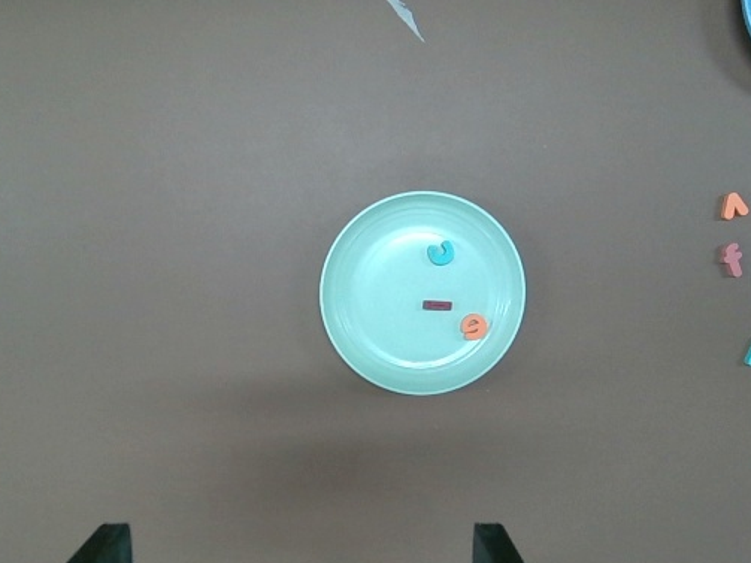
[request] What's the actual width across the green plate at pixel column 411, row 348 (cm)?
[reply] Around 19.7 cm, I'd say.
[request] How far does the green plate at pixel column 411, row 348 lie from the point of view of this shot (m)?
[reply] Looks like 0.582 m.
